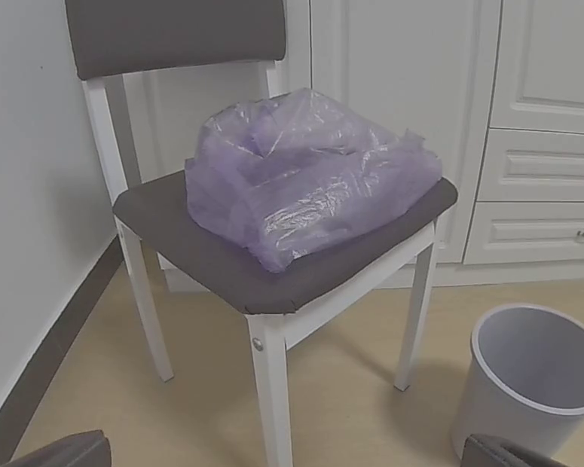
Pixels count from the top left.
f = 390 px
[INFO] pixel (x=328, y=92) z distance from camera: 0.78 m
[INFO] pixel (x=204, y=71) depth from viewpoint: 0.75 m
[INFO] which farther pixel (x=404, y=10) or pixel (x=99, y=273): pixel (x=99, y=273)
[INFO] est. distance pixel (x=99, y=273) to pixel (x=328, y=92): 0.78 m
